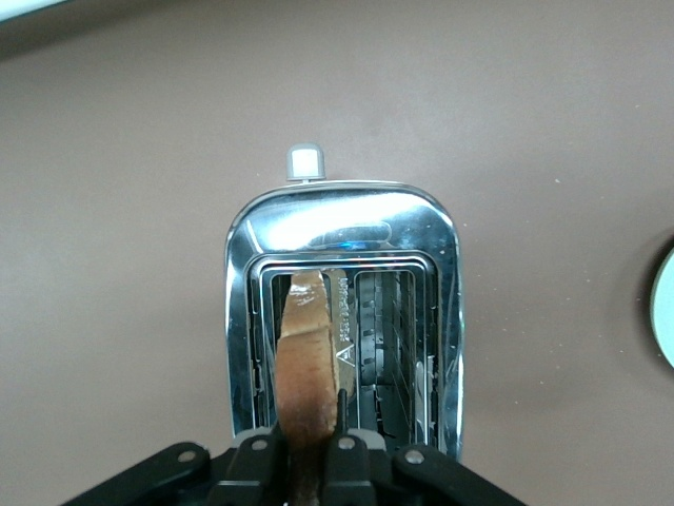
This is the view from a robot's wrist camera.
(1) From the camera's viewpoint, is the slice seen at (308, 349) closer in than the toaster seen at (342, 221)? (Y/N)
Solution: Y
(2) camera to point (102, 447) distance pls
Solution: 463 mm or so.
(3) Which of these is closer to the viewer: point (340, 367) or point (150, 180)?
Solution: Point (340, 367) is in front.
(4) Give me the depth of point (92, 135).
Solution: The depth is 427 mm.
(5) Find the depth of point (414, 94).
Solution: Approximately 415 mm.
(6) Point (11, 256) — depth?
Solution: It's about 443 mm away.
